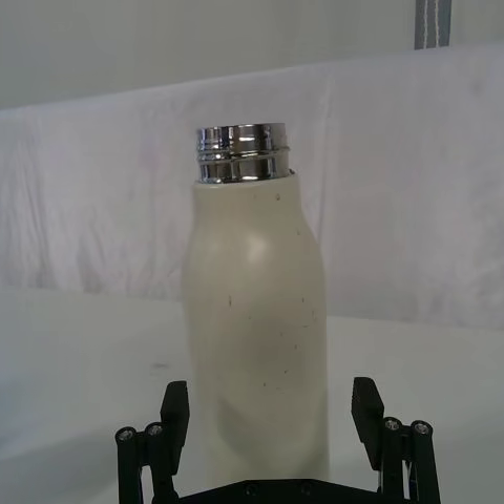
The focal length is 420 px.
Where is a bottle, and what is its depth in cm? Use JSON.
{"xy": [254, 293], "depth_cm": 16.9}
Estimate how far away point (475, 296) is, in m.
0.50
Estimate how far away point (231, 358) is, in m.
0.18
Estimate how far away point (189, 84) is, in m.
0.58
